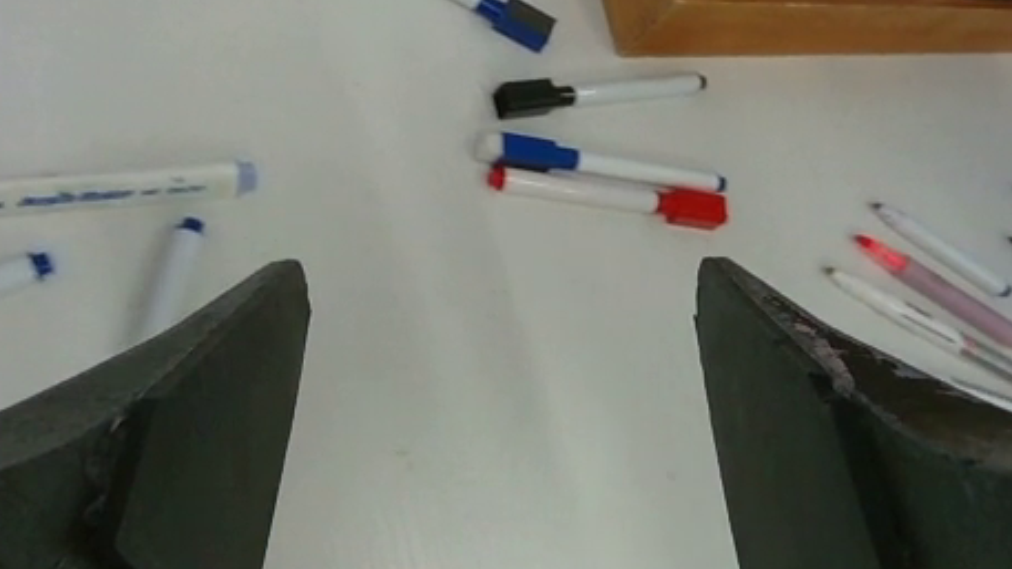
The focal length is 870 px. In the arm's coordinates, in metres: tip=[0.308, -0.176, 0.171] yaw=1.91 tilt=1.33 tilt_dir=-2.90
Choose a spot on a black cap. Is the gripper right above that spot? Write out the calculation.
Black cap: at (525, 96)
Spot straight below the gripper: (324, 415)
Offset right in the picture ~ 0.066 m
Offset up in the picture ~ 0.125 m
Picture right, in the arm's axes = (cos(yaw), sin(yaw)) = (cos(1.91), sin(1.91)) = (-0.333, 0.943)
Picture up, in the arm's axes = (-sin(yaw), cos(yaw)) = (-0.943, -0.333)
Move = offset right * picture right + offset up * picture up = 0.066 * (-0.333, 0.943) + 0.125 * (-0.943, -0.333) = (-0.140, 0.021) m
Goal = tip + move = (0.308, -0.176) + (-0.140, 0.021) = (0.168, -0.155) m
Distance to move = sqrt((-0.140)**2 + 0.021**2) = 0.142 m
Lined up (within 0.02 m)? 0.142 >= 0.02, so no
